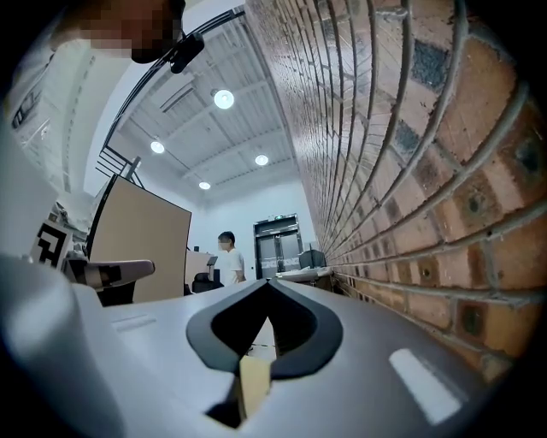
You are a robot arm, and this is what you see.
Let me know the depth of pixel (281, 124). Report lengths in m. 3.764
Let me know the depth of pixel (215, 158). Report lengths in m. 4.821
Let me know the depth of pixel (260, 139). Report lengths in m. 4.492
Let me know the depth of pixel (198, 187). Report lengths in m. 6.085
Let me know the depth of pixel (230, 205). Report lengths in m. 5.918
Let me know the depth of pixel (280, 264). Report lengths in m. 4.465
